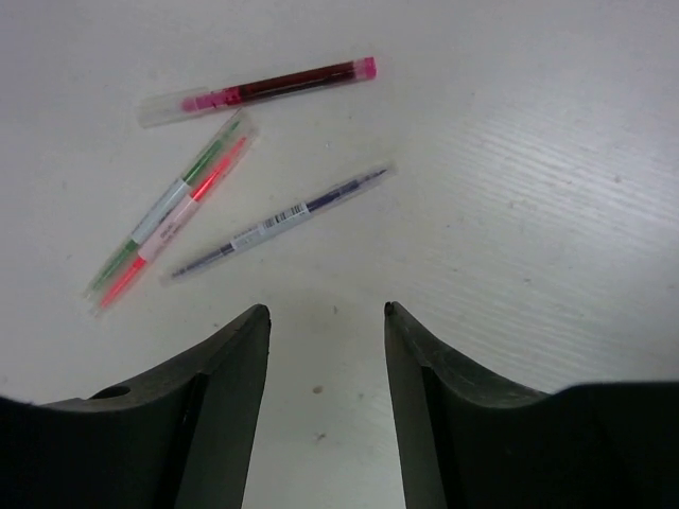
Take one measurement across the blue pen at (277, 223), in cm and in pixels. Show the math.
True span ≈ 14.7 cm
Edges: (169, 278), (393, 166)
Span in pixels = sqrt((393 - 169)^2 + (278 - 166)^2) = 250 px
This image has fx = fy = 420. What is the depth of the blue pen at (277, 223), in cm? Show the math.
Distance = focal length * true span / span in pixels = 420 * 14.7 / 250 = 24.7 cm
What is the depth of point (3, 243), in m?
0.275
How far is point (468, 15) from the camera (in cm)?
21.1
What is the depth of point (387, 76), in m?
0.220
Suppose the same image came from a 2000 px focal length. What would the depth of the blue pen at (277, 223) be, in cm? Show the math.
Distance = focal length * true span / span in pixels = 2000 * 14.7 / 250 = 117.6 cm
